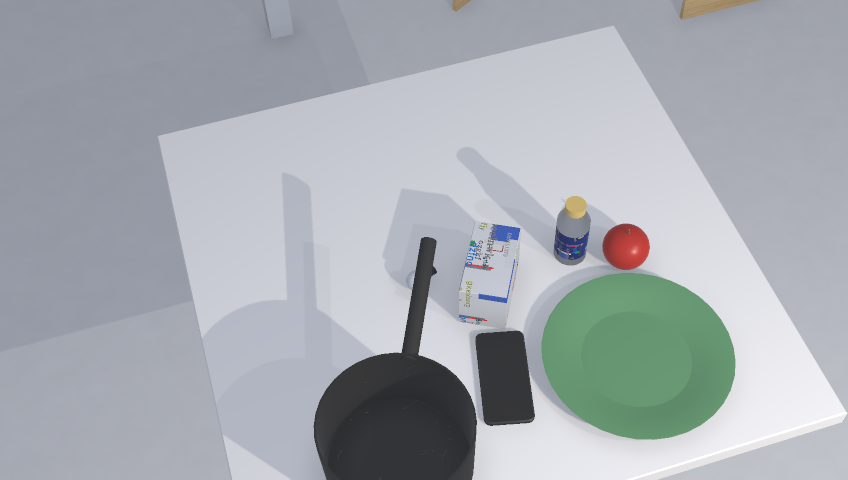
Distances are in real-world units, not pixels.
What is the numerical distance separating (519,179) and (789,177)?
1.308 m

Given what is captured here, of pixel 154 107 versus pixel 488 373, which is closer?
pixel 488 373

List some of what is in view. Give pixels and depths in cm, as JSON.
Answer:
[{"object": "plate", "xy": [638, 356], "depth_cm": 150.3}, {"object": "bottle", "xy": [572, 232], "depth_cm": 153.7}]

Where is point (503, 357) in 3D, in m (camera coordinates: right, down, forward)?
(0.110, 0.162, 1.504)

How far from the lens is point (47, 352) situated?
8.259 feet

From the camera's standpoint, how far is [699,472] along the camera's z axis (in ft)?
7.520

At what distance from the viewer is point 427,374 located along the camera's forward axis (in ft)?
4.632

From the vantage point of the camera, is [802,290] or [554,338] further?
[802,290]

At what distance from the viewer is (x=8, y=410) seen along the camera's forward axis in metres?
2.431

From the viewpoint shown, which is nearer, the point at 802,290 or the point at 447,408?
the point at 447,408

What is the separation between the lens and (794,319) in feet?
8.221

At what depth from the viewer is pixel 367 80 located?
300.2 centimetres

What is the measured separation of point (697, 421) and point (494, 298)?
0.311 m

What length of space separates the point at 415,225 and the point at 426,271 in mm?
225

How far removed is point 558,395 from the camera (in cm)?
145.4

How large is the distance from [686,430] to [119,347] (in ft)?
4.984

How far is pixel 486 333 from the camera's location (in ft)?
5.013

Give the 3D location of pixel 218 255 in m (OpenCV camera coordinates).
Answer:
(-0.308, 0.023, 1.633)
